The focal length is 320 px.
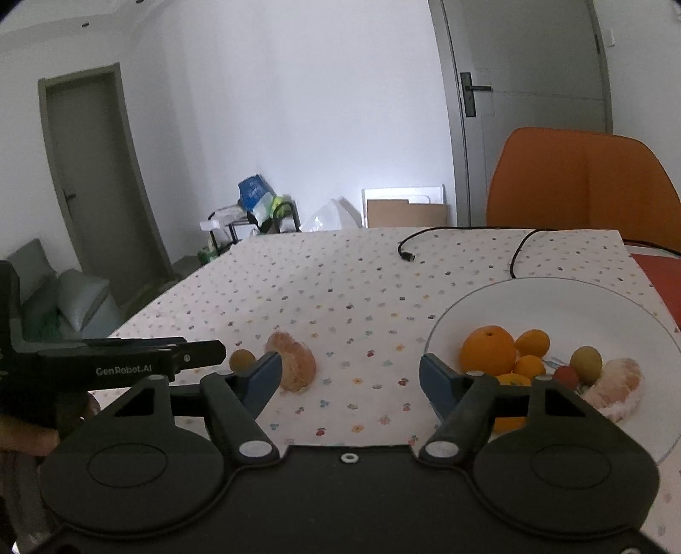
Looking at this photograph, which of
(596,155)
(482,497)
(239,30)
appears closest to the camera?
(482,497)

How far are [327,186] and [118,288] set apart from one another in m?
1.850

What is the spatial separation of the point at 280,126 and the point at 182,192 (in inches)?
41.04

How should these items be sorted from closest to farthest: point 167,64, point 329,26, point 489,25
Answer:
point 489,25 → point 329,26 → point 167,64

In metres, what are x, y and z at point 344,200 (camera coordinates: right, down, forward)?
(-0.035, -0.467, 1.780)

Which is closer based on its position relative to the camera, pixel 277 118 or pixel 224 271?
pixel 224 271

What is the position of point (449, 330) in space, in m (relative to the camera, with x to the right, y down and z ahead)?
(0.071, 0.034, 0.222)

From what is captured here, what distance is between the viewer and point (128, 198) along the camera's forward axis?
2044 mm

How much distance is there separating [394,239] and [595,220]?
443 millimetres

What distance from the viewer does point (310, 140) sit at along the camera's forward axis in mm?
1669

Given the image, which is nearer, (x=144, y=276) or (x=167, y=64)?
(x=167, y=64)

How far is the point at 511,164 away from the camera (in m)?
0.530

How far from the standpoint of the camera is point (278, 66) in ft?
4.885

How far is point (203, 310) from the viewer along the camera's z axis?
0.381 meters

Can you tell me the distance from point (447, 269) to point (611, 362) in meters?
0.221

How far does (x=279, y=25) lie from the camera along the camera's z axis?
1.349 meters

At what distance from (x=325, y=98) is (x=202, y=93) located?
0.939 m

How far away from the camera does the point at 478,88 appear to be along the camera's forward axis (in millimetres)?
1207

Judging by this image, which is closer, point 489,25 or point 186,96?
point 489,25

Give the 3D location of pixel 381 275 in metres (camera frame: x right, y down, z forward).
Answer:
(0.036, -0.009, 0.380)

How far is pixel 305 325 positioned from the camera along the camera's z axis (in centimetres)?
31.8

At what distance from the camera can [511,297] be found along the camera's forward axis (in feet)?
0.805

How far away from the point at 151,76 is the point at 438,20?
208.9cm
